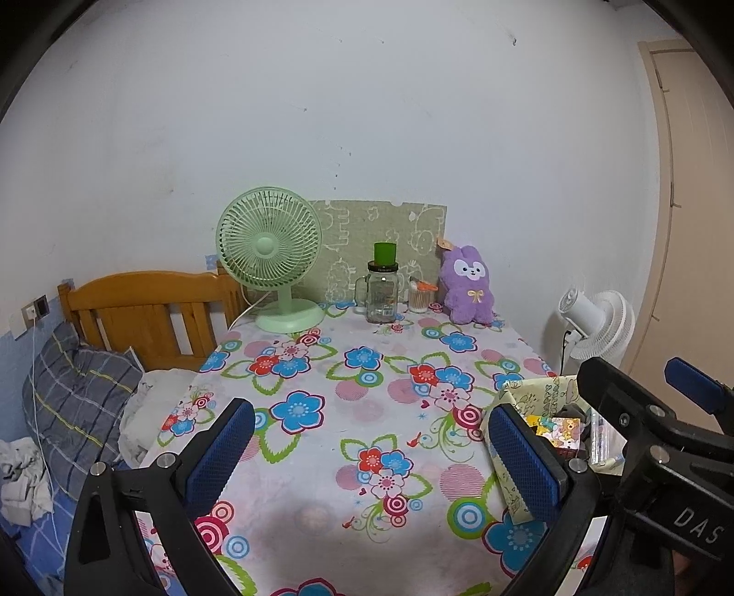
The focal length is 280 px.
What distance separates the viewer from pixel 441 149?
0.638 meters

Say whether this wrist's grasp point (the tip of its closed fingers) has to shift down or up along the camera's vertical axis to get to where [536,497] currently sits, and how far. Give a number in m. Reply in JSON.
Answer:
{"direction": "down", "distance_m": 0.021}

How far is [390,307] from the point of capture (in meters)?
0.665

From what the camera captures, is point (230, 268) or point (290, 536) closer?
point (290, 536)

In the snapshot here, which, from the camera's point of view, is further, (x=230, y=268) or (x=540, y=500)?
(x=230, y=268)

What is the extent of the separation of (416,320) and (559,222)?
60.0 centimetres

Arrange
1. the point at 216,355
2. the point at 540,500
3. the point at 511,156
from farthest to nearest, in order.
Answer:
the point at 511,156
the point at 216,355
the point at 540,500

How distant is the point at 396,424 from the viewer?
1.261ft

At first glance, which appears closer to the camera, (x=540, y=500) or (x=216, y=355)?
(x=540, y=500)

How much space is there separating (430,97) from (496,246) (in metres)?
0.476

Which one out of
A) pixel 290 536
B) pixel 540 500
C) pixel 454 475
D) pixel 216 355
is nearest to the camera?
pixel 540 500

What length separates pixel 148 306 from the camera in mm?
714

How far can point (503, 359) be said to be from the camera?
21.12 inches

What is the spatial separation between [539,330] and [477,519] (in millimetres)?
845

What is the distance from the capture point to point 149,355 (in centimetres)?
78.5

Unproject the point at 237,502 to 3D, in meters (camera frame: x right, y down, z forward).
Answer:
(-0.152, 0.209, 0.249)

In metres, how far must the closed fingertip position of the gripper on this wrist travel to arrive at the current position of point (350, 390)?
0.332

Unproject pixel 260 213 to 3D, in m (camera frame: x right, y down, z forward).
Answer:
(-0.204, -0.199, 0.473)

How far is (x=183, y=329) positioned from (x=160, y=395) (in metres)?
0.334

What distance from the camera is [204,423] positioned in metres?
0.356

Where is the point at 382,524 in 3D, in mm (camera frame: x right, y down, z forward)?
(14, 216, 242)

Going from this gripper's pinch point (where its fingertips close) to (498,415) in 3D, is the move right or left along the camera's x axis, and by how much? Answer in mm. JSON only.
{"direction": "right", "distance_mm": 53}

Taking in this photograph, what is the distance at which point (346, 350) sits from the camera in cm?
56.3

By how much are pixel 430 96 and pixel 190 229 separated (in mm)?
768

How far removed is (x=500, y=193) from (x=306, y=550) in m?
0.888

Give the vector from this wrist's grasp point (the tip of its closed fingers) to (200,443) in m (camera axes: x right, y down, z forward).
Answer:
(-0.057, 0.007, -0.054)

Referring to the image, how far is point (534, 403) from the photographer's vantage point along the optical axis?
1.051 feet
